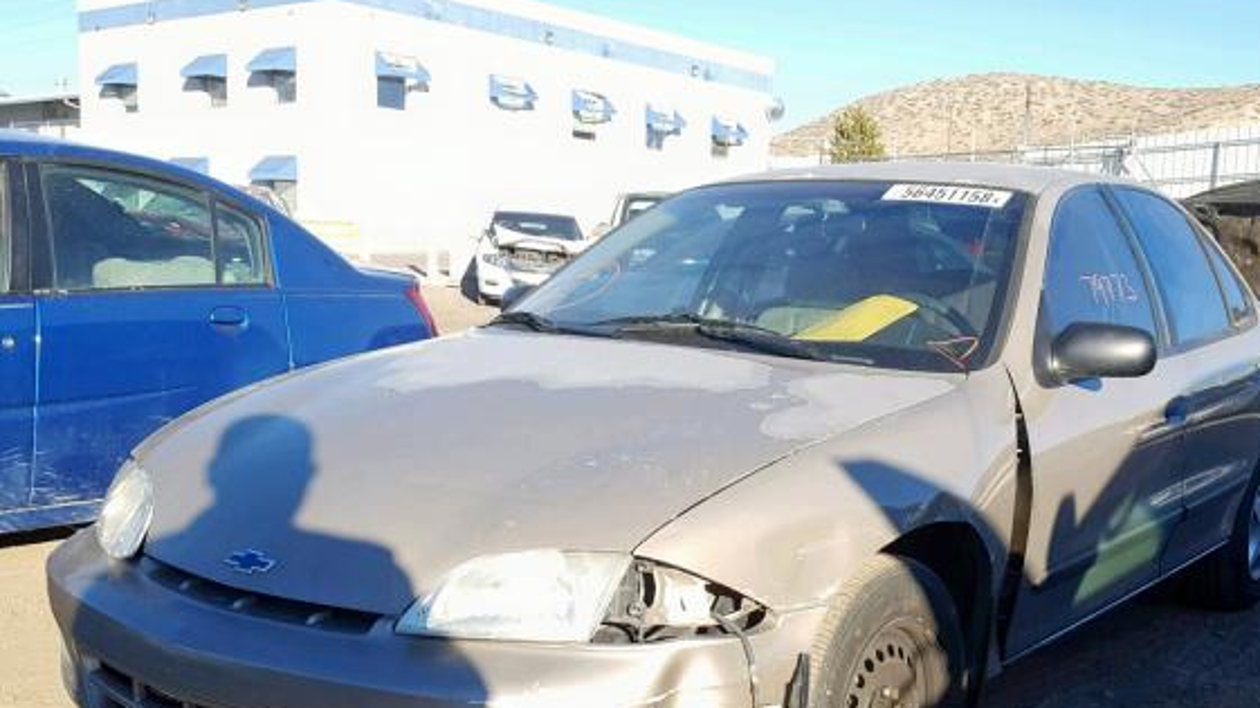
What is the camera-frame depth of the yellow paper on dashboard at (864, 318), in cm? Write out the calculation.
Edge pixels: (795, 336), (918, 305)
True span across the view: about 33.9 cm
Span in the image = sqrt((918 - 795)^2 + (336 - 305)^2) = 127 px
Focal length: about 1350 px
Distance from the camera = focal length * true span / span in the image = 1350 * 33.9 / 127 = 360.4 cm
